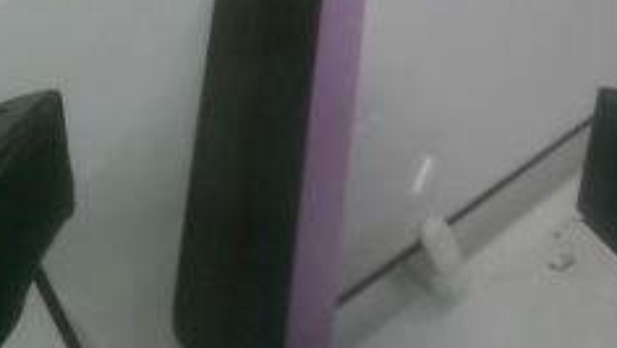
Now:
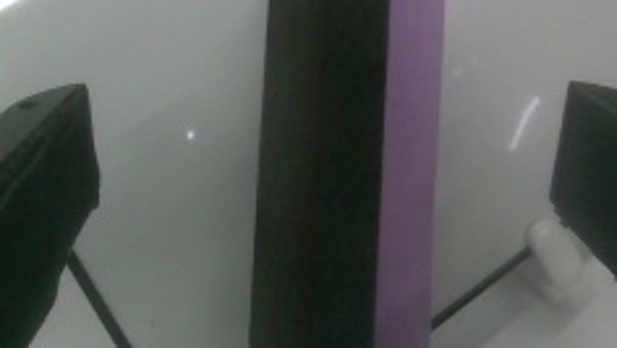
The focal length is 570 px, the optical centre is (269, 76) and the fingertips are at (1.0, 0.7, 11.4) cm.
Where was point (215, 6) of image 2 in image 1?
[162, 14]
